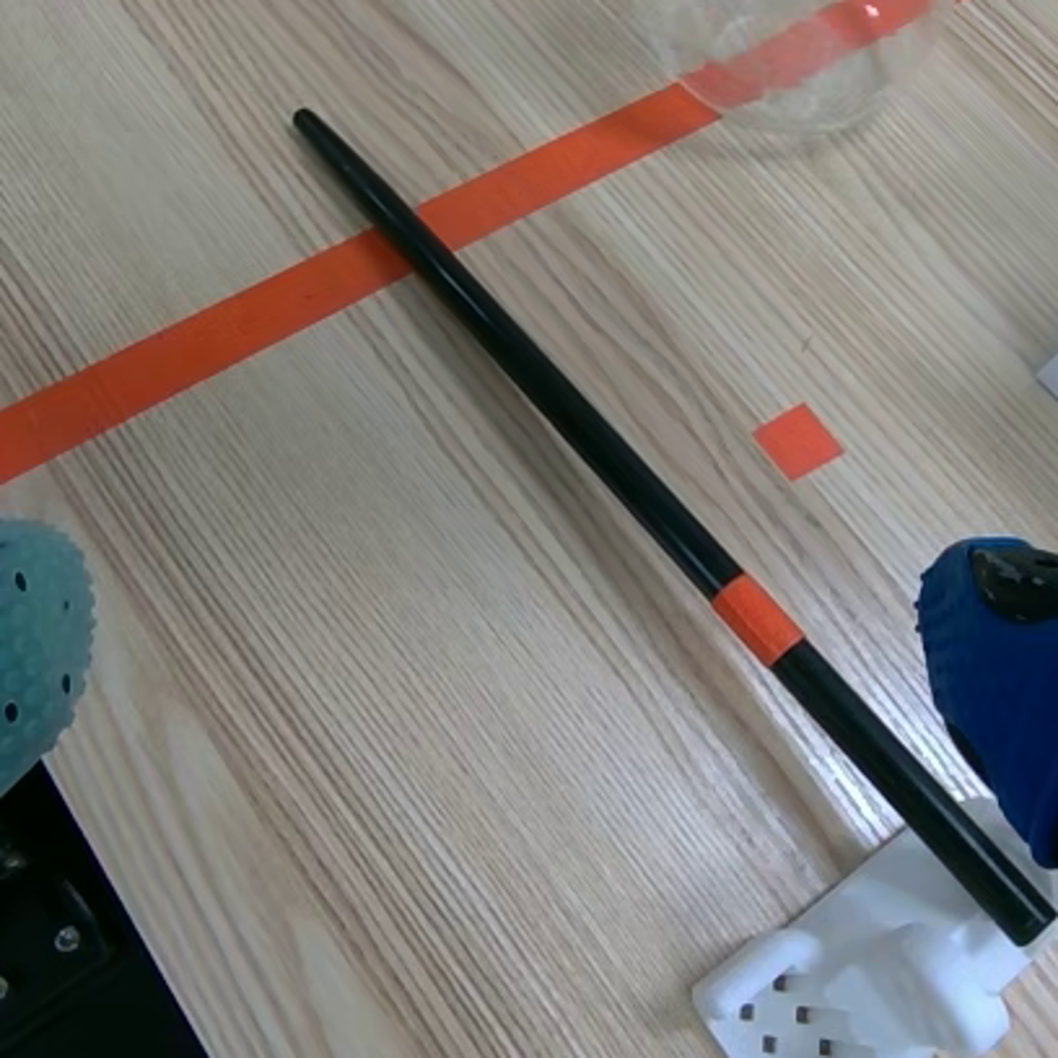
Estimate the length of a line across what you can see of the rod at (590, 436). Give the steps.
Actual span ≈ 30.1 cm
Edge pixels: (296, 113), (1040, 932)
Span in the image = √((1040 − 296)² + (932 − 113)²) = 1106 px
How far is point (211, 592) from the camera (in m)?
0.26
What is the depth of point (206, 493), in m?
0.27
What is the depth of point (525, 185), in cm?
31.8
